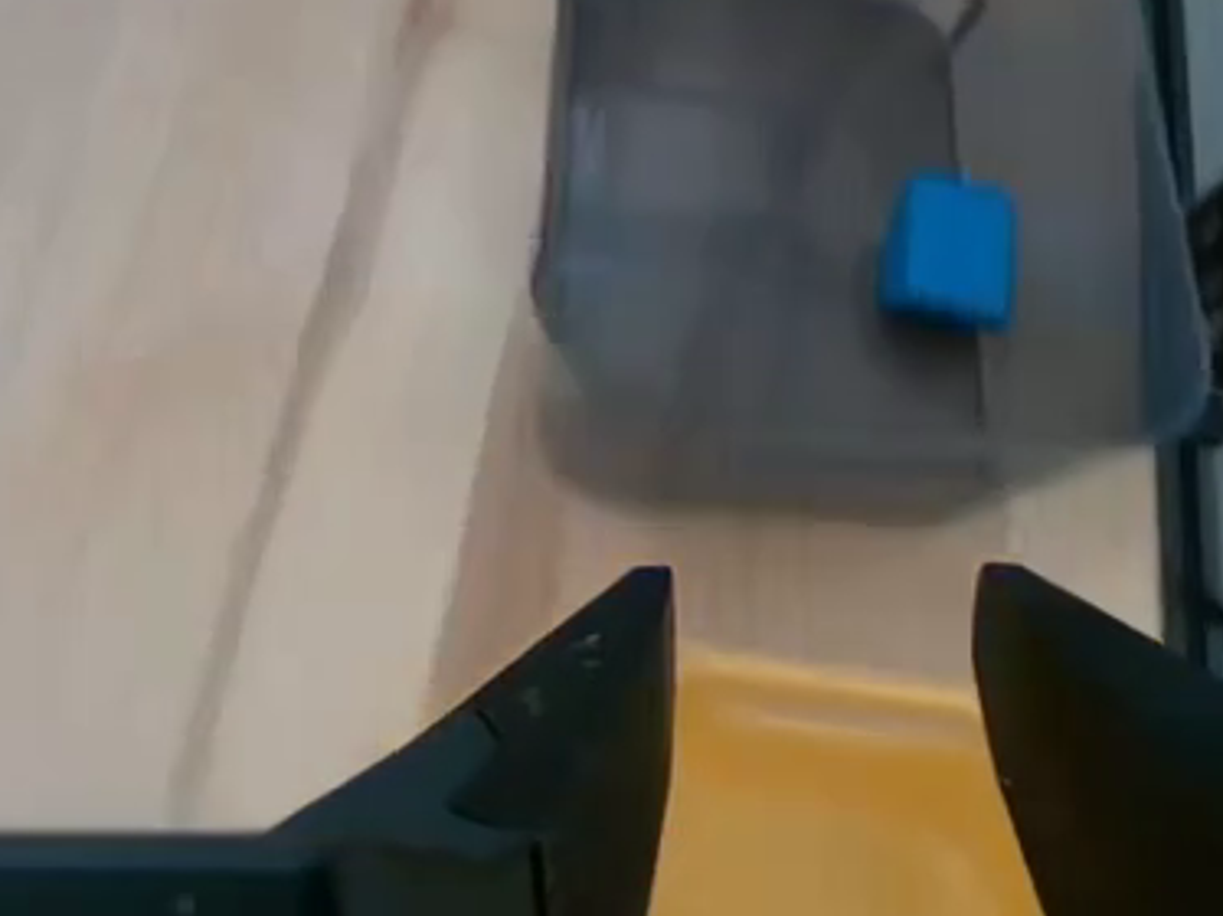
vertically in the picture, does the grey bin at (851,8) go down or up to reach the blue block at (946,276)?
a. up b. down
b
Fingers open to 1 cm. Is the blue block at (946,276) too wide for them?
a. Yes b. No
a
